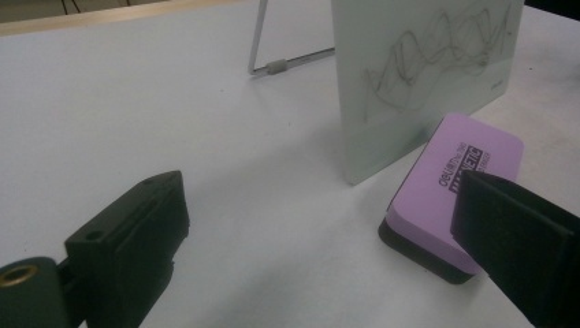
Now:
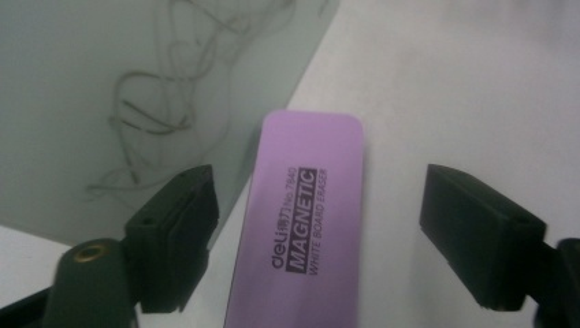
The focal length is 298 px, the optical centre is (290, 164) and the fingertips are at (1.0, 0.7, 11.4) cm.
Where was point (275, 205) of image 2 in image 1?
[447, 156]
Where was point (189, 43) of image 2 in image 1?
[436, 41]
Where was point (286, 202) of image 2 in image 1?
[456, 157]
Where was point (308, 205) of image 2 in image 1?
[472, 165]
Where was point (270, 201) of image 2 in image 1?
[443, 152]
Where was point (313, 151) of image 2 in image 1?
[482, 142]
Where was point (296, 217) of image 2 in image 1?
[461, 167]
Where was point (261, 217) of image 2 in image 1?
[434, 158]
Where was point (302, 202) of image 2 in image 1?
[468, 162]
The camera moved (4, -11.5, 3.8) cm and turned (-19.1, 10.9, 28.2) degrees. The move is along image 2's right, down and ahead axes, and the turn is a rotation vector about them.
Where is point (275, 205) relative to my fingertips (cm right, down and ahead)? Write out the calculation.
Same point in image 1: (447, 156)
Lens distortion: small
Corrected for the turn = (447, 156) rotated by (19.1, -10.9, -28.2) degrees = (347, -4)
Shift in y = -4 - 205 = -209 px
Pixels from centre = -4 - 164 = -168 px
Depth = (focal length * move down - pixels from centre * move ahead) / shift = (298 * (-11.5) - (-168) * 3.8) / (-209) = (-3427 - (-638.4)) / (-209) = -2788.6 / (-209) = 13.3 cm
Right of the camera = (x - centre x) * depth / focal length = (275 - 290) * 13.3 / 298 = -0.7 cm
Down from the camera = (y - centre y) * depth / focal length = (205 - 164) * 13.3 / 298 = 1.8 cm
From the fingertips = (right, down, depth) - fingertips = (-0.7, 1.8, 13.3) - (1.0, 0.7, 11.4) = (-1.7, 1.1, 1.9) cm
Between the fingers? no
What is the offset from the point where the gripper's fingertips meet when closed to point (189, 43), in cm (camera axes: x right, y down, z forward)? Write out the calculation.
Same point in image 1: (436, 41)
Lens distortion: small
Corrected for the turn = (436, 41) rotated by (19.1, -10.9, -28.2) degrees = (286, -141)
Shift in y = -141 - 43 = -184 px
Pixels from centre = -141 - 164 = -305 px
Depth = (focal length * move down - pixels from centre * move ahead) / shift = (298 * (-11.5) - (-305) * 3.8) / (-184) = (-3427 - (-1159)) / (-184) = -2268 / (-184) = 12.3 cm
Right of the camera = (x - centre x) * depth / focal length = (189 - 290) * 12.3 / 298 = -4.2 cm
Down from the camera = (y - centre y) * depth / focal length = (43 - 164) * 12.3 / 298 = -5.0 cm
From the fingertips = (right, down, depth) - fingertips = (-4.2, -5.0, 12.3) - (1.0, 0.7, 11.4) = (-5.2, -5.7, 0.9) cm
Between the fingers? no
